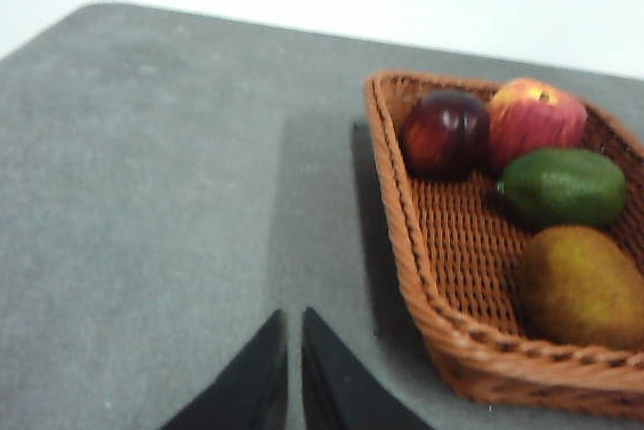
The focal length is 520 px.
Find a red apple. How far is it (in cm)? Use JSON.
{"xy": [533, 116], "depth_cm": 36.5}
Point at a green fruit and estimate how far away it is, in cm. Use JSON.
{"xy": [552, 186], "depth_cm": 32.8}
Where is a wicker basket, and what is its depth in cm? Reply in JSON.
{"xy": [458, 249], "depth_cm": 32.8}
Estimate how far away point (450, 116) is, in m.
0.365
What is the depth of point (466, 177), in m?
0.397
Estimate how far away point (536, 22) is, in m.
0.689
